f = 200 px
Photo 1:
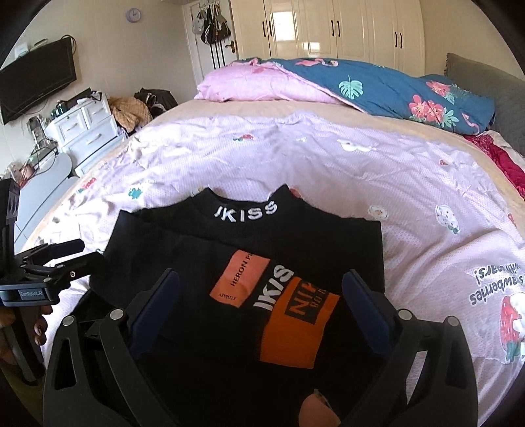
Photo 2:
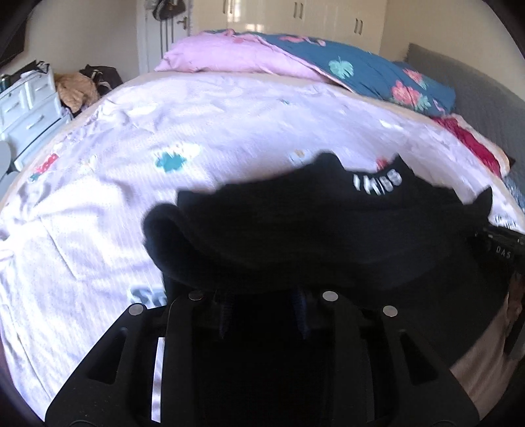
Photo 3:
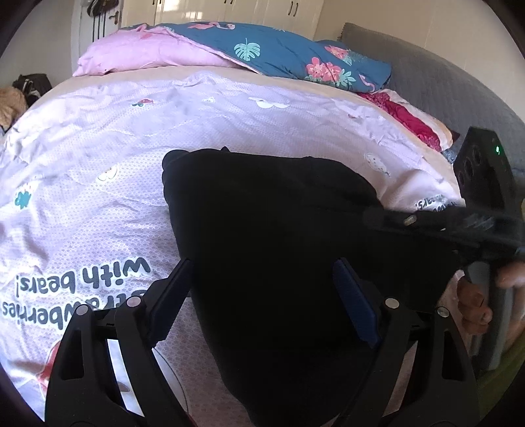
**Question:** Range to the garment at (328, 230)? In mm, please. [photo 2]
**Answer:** 155 mm.

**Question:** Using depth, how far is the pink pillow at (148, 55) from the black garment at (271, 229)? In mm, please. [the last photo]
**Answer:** 1005 mm.

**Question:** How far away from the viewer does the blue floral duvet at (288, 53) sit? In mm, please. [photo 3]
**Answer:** 691 mm.

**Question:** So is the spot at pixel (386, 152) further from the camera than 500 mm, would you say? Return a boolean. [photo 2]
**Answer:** False

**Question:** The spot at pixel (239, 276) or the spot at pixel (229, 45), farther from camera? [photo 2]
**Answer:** The spot at pixel (229, 45).

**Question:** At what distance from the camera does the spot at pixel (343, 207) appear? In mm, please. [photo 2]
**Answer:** 184 mm.

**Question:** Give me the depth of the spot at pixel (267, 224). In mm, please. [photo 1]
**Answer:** 271 mm.

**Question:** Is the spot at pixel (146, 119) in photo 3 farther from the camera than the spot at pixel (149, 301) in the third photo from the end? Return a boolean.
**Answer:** True

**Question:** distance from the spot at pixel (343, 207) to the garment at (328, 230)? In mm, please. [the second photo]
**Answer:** 43 mm.

